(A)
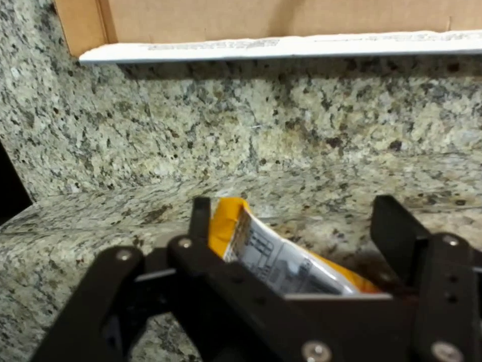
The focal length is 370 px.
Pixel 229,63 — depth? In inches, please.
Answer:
10.5
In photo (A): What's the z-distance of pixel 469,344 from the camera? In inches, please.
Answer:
2.8
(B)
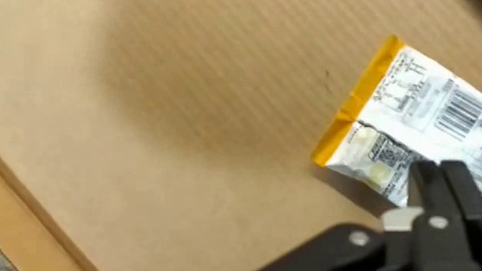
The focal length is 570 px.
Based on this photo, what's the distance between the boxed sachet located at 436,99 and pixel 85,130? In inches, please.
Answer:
8.6
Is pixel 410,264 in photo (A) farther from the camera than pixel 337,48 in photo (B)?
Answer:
no
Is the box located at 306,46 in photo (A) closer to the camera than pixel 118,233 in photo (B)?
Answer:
yes
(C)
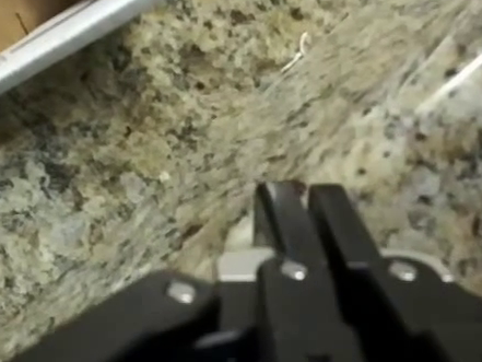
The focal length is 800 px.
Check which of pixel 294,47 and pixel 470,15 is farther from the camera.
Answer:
pixel 294,47
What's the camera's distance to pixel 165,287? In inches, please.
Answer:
4.8
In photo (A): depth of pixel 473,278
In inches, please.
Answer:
3.8
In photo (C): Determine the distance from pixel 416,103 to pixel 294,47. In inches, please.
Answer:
4.5
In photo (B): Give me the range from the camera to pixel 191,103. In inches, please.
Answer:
14.5
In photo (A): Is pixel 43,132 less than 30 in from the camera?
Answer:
yes
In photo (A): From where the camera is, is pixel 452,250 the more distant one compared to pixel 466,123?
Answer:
no
